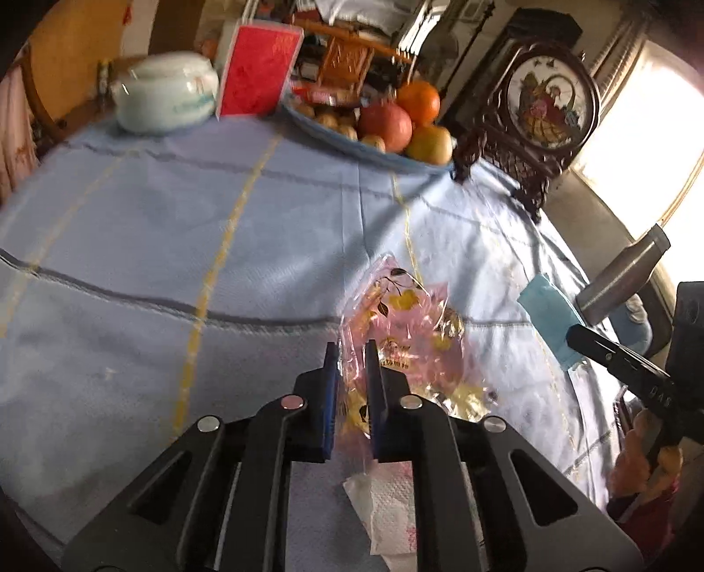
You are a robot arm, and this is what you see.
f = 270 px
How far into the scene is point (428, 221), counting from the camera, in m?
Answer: That's 0.286m.
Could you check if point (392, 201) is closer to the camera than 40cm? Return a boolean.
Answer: true
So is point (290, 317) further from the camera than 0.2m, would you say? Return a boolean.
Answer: false
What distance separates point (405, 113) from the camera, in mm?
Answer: Approximately 335mm.
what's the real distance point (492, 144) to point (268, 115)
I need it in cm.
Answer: approx 38.7cm
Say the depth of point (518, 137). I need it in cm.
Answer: The camera is 38.5cm from point (518, 137).
